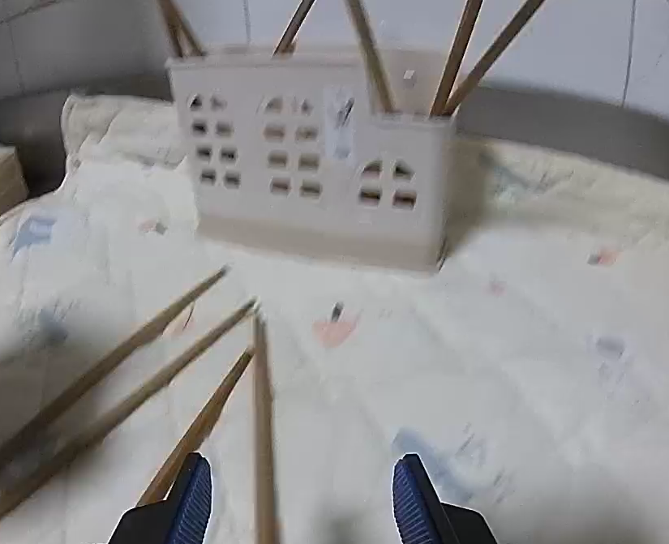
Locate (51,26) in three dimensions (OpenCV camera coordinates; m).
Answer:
(-0.316, -0.299, 0.462)

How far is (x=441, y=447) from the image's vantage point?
216mm

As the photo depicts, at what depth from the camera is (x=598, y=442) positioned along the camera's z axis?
213mm

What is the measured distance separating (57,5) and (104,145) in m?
0.190

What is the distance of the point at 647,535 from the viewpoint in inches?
6.53

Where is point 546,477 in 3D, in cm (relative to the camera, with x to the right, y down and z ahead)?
(9.8, 9.0, 19.8)

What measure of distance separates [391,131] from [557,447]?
0.197 meters

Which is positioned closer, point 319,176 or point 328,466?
point 328,466

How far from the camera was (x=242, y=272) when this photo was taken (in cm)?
34.3

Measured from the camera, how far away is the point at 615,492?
0.188 metres

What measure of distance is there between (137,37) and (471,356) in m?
0.442

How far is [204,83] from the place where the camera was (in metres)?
0.311

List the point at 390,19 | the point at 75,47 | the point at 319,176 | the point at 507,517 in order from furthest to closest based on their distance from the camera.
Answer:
1. the point at 75,47
2. the point at 390,19
3. the point at 319,176
4. the point at 507,517

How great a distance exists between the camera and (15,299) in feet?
1.065

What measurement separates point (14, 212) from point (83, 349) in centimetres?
23.2

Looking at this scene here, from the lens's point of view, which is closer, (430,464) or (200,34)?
(430,464)

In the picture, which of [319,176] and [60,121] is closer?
[319,176]

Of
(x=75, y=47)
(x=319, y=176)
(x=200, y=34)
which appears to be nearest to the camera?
(x=319, y=176)

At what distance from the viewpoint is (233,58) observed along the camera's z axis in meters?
0.294

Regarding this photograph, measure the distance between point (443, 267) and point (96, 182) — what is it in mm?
354

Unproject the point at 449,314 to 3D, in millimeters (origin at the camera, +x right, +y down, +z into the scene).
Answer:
(71, 25, 300)

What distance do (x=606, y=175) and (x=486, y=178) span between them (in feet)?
0.336

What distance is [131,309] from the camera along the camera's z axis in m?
0.310
